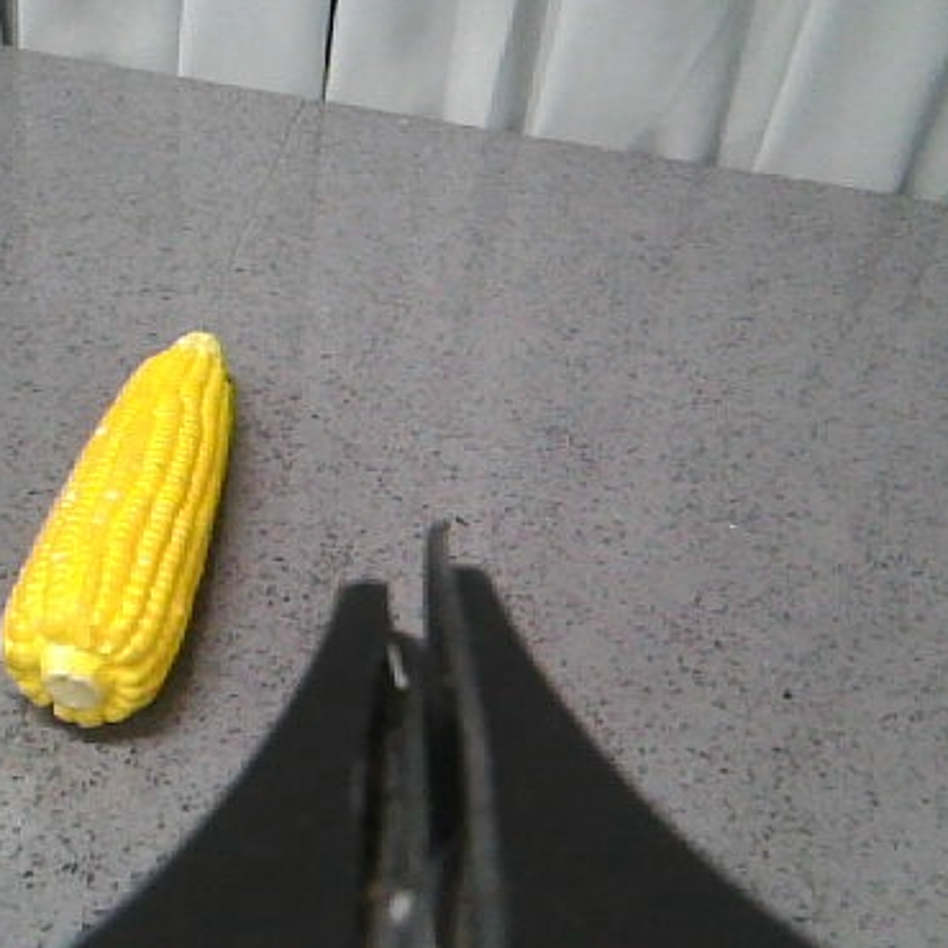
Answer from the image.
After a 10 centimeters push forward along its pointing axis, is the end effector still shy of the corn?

yes

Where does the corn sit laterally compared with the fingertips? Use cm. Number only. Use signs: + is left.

8.8

